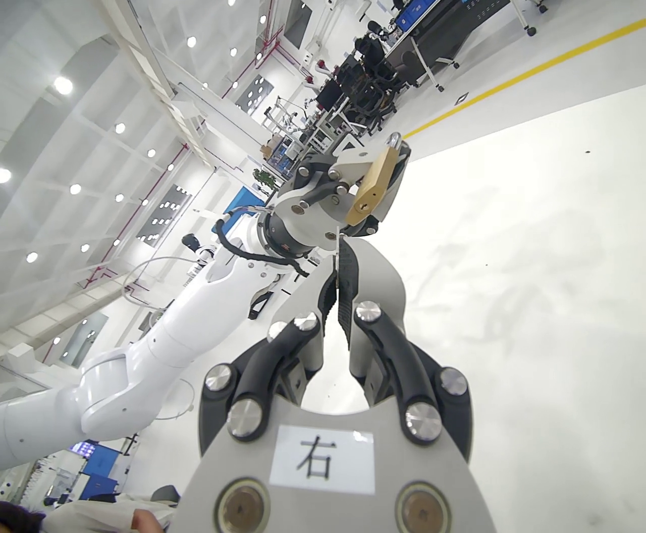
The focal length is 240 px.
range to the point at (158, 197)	5.47 meters
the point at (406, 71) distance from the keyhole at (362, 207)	3.77 meters
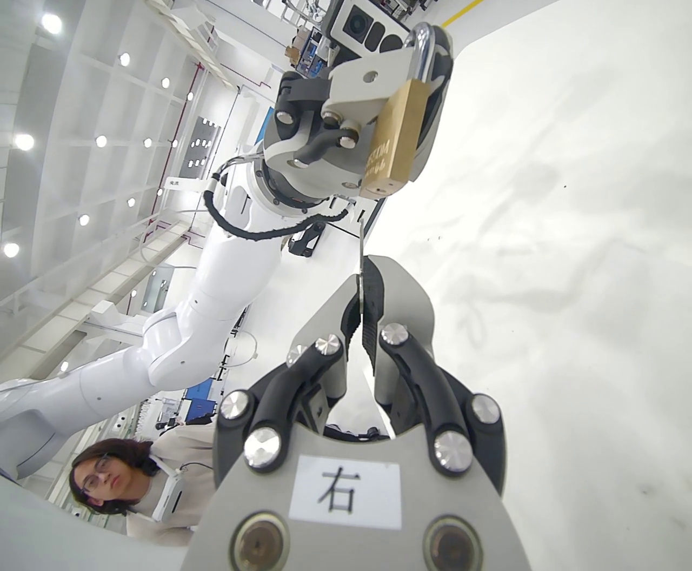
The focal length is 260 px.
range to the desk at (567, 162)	0.23 meters
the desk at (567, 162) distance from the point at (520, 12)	2.14 meters
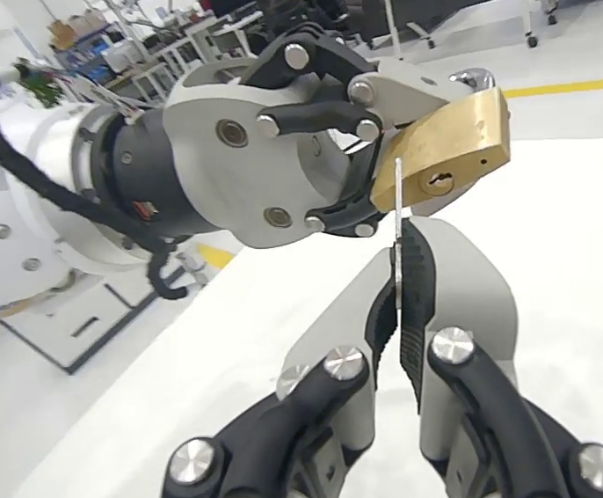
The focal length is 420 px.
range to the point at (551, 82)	1.91 meters
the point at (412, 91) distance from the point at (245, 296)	0.36 meters
